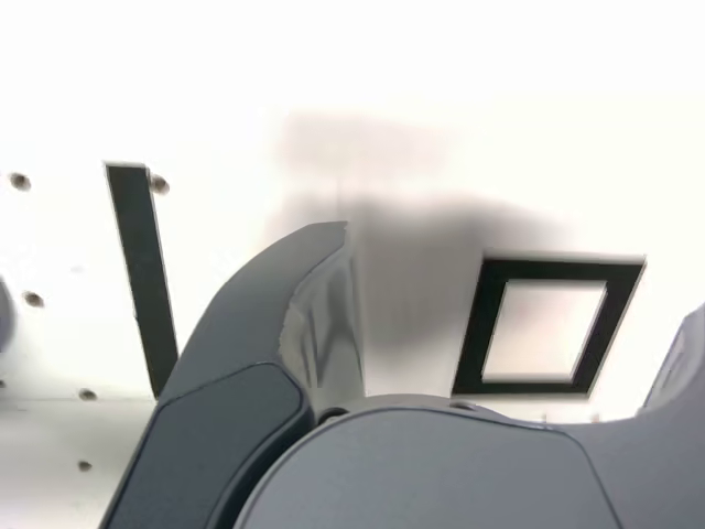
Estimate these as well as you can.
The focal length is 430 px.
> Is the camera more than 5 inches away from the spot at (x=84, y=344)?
yes
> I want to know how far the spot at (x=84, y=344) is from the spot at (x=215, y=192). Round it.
approx. 12 centimetres
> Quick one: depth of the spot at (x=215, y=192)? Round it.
approx. 21 centimetres
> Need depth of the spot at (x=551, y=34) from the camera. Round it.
approx. 19 centimetres
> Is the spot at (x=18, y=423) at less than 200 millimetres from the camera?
no
